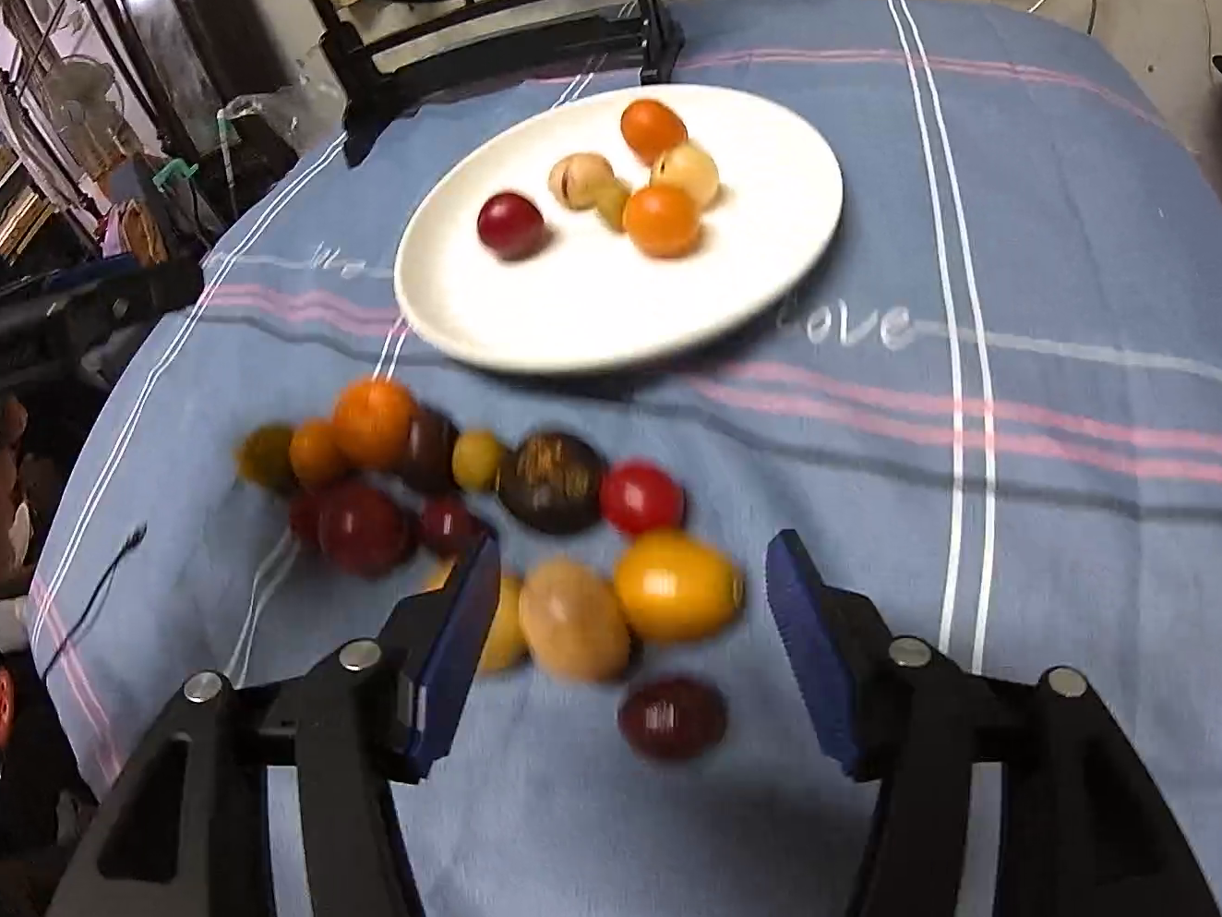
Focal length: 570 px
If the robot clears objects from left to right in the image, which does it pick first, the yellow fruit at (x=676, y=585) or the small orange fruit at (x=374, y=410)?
the small orange fruit
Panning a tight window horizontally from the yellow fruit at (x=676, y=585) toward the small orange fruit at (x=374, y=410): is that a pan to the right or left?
left
